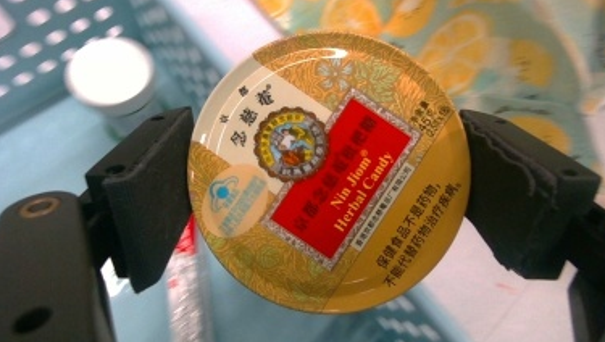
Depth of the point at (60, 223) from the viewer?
6.2 cm

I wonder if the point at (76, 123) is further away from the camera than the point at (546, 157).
Yes

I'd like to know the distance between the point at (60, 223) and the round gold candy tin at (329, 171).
5.3 cm

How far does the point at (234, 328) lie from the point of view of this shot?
19.7 cm

